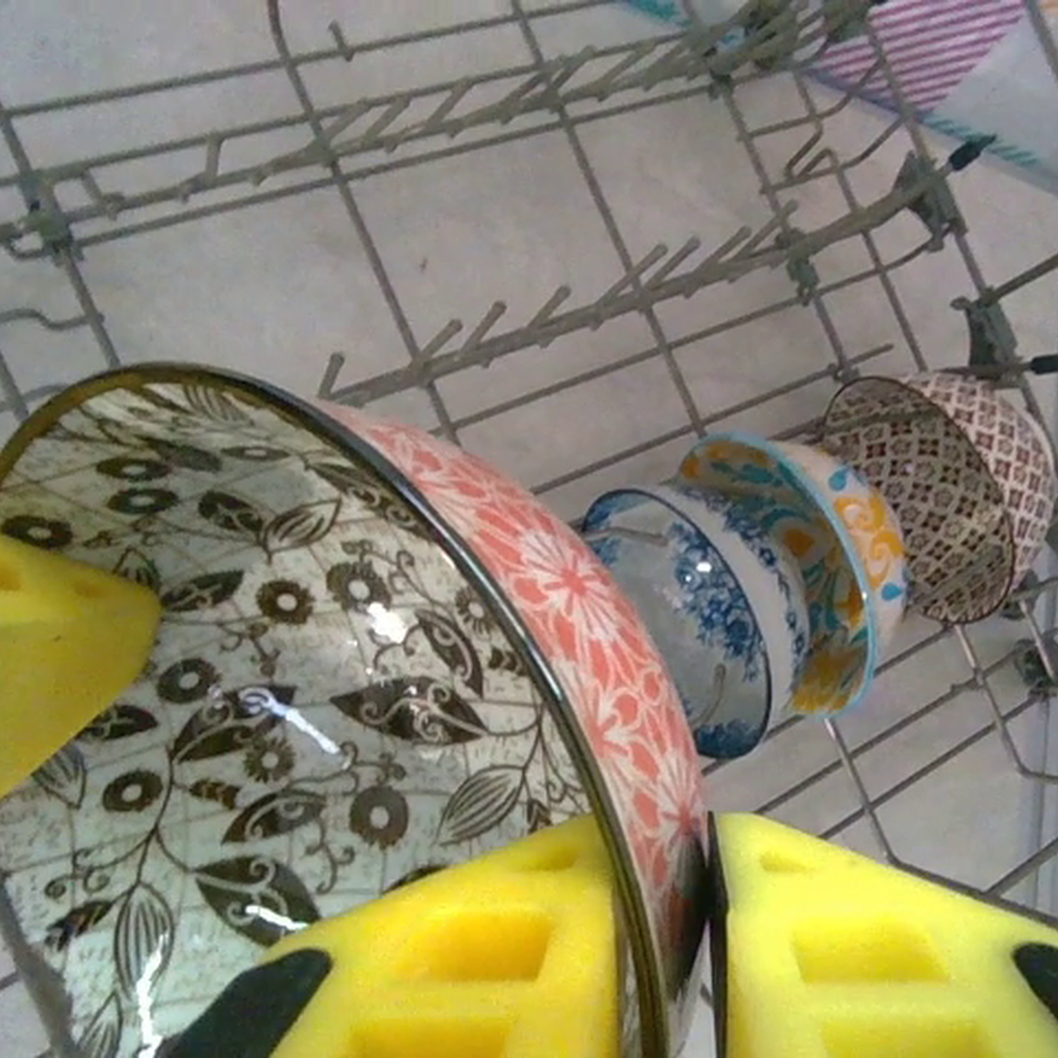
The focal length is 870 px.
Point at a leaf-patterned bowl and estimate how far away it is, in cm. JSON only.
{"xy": [397, 677], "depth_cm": 14.4}
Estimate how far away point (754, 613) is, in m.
0.303
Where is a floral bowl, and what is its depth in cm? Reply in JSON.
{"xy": [713, 585], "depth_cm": 30.6}
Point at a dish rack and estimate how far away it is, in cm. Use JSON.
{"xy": [574, 71], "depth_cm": 44.9}
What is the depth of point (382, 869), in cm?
14.2
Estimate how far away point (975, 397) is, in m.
0.349
